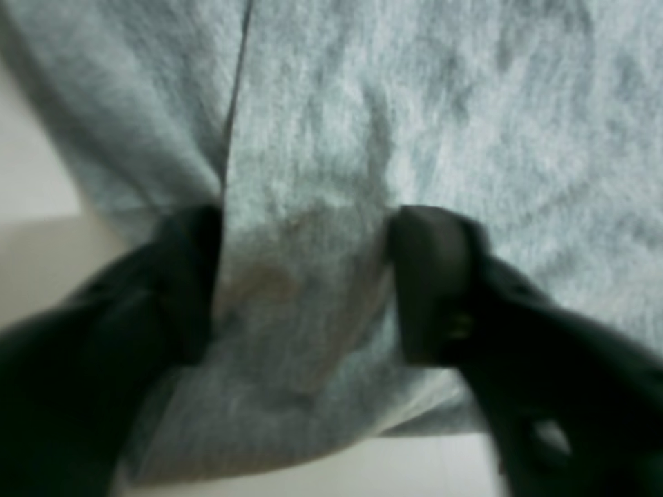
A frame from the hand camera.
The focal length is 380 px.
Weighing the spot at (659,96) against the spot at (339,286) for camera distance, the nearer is the spot at (339,286).
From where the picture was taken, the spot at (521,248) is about 123 mm away.
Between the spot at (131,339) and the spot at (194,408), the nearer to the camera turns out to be the spot at (131,339).
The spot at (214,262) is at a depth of 99 mm.
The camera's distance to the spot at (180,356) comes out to 91 mm.
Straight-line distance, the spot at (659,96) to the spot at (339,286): 143 mm.
